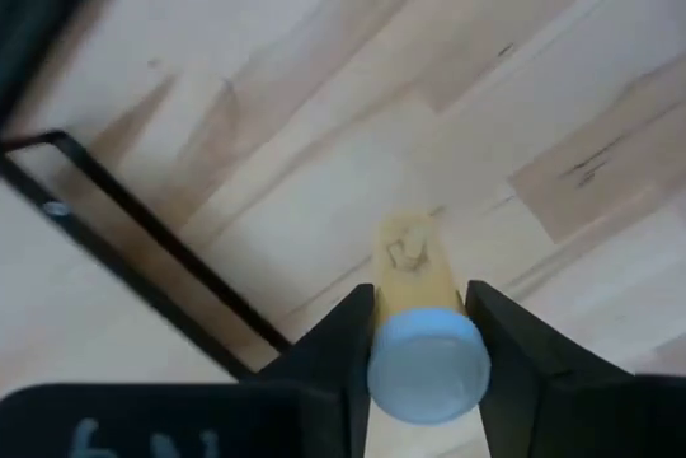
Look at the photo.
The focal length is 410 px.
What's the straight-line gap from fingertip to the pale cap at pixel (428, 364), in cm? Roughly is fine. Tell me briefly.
The pale cap at pixel (428, 364) is located 3 cm from the end effector's fingertips.
